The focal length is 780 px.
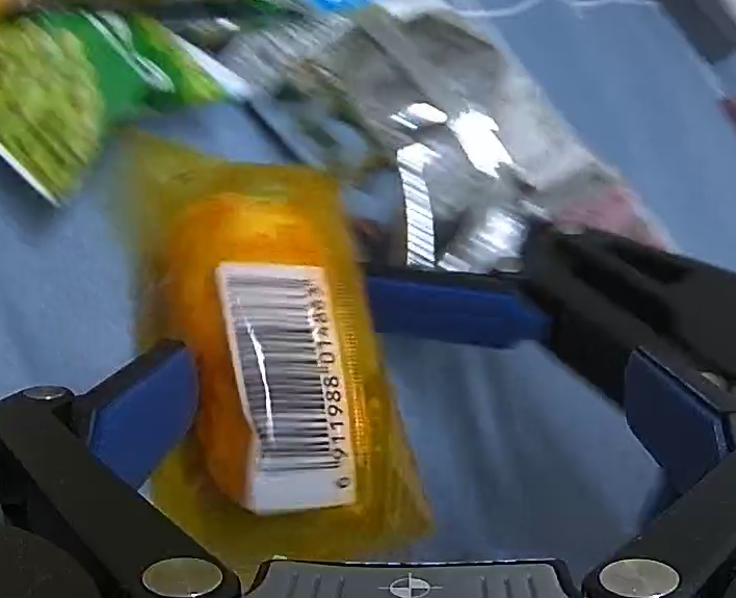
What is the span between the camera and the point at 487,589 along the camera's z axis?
66 mm

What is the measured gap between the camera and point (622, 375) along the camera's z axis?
6.74 inches

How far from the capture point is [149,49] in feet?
0.655

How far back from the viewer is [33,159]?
0.574ft

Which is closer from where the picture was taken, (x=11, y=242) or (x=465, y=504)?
(x=11, y=242)

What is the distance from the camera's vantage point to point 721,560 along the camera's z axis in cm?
6.7

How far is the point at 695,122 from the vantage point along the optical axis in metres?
0.506

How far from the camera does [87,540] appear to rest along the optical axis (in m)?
0.073

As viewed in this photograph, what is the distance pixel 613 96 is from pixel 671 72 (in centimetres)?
13.3

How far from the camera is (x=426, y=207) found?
22.2cm

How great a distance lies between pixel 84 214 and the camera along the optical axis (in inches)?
7.71

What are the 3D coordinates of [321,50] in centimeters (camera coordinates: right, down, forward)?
(-1.5, -7.8, 23.6)

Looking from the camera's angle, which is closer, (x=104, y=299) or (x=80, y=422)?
(x=80, y=422)

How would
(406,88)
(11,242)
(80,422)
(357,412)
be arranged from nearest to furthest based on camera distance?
(80,422), (357,412), (11,242), (406,88)

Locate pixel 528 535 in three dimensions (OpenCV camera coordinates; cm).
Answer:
(4.8, 7.4, 22.8)

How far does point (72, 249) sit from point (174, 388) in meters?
0.077

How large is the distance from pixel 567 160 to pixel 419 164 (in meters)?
0.058

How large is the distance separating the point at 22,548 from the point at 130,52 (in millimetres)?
155

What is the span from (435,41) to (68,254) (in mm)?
135

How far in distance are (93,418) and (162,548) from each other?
3.7 centimetres

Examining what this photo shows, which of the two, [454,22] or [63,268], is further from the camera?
[454,22]

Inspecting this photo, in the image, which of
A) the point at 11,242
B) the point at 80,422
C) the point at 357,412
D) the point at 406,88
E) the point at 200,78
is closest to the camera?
the point at 80,422

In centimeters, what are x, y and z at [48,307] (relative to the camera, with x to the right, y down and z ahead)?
(-7.7, 0.4, 17.7)
